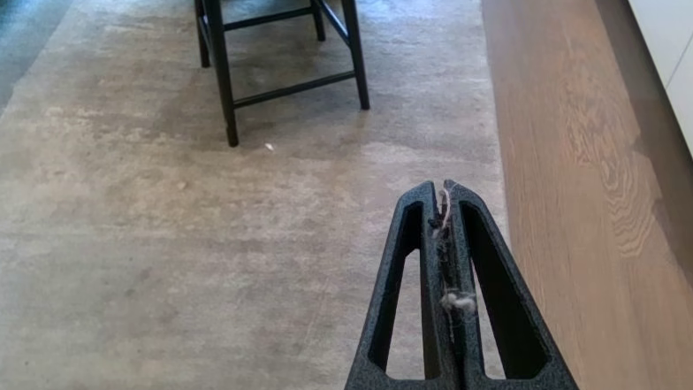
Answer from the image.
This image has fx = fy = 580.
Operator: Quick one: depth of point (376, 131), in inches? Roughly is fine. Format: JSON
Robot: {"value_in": 65}
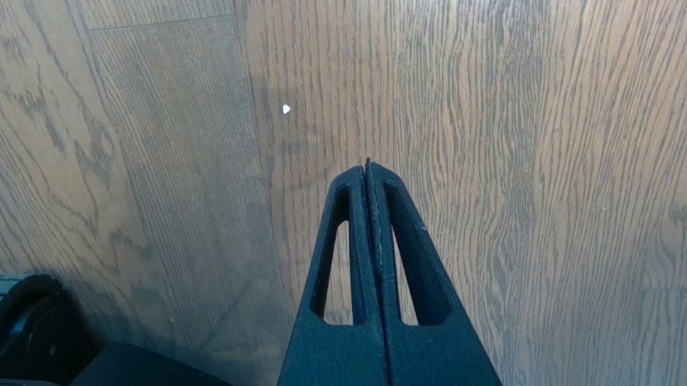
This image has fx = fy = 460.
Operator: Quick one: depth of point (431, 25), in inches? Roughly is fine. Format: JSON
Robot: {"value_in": 15}
